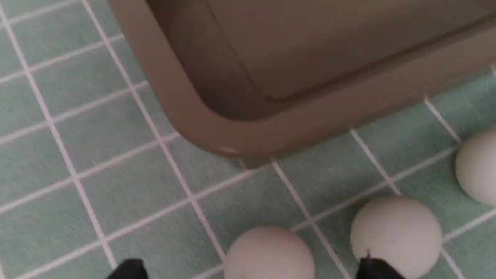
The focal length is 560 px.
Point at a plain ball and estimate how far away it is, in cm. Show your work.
Pixel: (269, 264)
Endpoints: (224, 269), (314, 273)
Size in the image = √((314 - 224)² + (273 - 269)²) = 90 px
True size ≈ 3.8 cm
Depth = focal length · true size / size in the image = 560 · 3.8 / 90 = 23.6 cm
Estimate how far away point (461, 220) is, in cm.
28.3
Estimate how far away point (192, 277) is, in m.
0.26
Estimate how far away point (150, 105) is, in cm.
31.2
